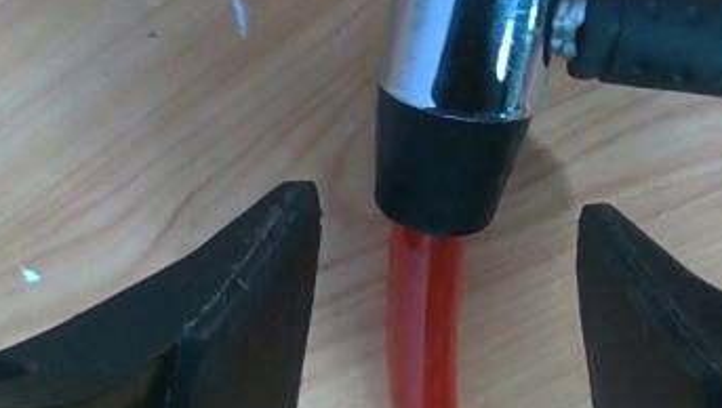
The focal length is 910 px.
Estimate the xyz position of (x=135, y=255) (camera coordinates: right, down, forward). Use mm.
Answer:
(-40, 9, 169)

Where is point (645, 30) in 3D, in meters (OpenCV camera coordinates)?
(0.040, -0.024, 0.122)

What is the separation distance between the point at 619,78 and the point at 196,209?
7.7 centimetres

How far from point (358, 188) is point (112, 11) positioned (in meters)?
0.050

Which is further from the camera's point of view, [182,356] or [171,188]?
[171,188]

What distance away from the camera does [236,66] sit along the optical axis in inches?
5.92

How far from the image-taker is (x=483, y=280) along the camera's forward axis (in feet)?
0.549

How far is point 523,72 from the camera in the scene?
125mm

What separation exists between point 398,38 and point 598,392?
5.5cm

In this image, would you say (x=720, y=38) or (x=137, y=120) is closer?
(x=720, y=38)

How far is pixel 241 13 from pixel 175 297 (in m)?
0.061

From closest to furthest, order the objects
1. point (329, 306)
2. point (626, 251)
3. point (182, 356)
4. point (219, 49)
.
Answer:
point (182, 356)
point (626, 251)
point (219, 49)
point (329, 306)

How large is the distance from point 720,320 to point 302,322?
0.208ft

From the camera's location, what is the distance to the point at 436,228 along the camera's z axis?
0.454ft

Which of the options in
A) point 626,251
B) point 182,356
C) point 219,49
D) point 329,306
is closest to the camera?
point 182,356

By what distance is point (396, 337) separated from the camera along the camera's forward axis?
16.3 centimetres

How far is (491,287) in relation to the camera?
0.550ft

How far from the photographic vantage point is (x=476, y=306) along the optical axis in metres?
0.170

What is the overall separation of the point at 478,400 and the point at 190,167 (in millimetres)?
72

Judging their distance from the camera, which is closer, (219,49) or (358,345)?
(219,49)

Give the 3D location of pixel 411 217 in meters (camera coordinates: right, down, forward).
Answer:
(0.008, 0.002, 0.138)

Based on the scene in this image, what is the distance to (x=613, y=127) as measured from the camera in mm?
151

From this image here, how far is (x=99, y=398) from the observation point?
2.67 inches
